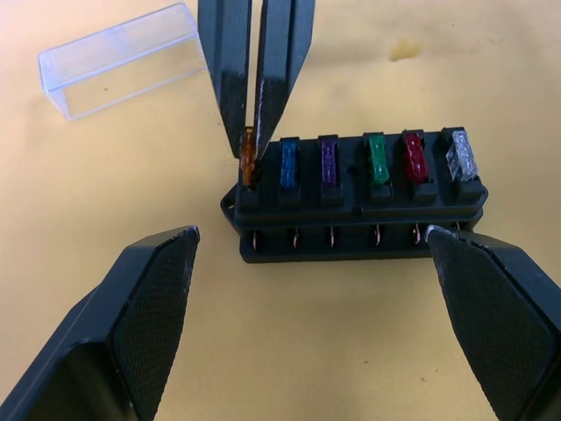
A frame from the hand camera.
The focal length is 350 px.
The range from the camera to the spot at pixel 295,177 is 123 mm.
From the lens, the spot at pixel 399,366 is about 114 mm away.
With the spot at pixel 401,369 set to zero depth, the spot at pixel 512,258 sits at -43 mm.
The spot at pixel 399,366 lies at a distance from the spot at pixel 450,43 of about 170 mm.
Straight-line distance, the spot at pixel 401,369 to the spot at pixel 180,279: 79 mm.
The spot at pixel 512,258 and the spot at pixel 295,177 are 71 mm apart.
